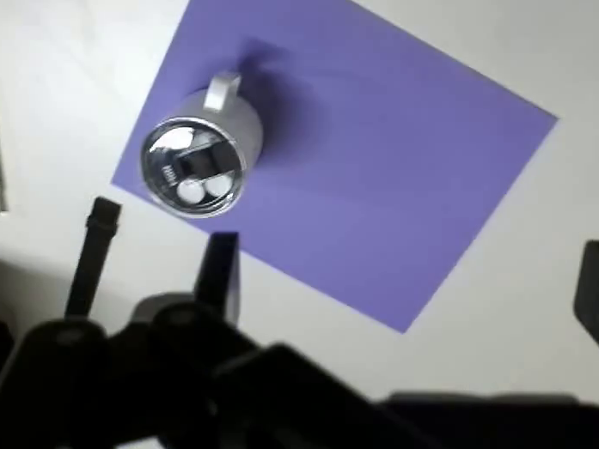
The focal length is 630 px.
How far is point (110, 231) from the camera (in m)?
0.629
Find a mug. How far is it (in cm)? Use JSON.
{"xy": [200, 148], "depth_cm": 48.6}
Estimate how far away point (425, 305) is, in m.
0.626
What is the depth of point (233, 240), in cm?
14.8
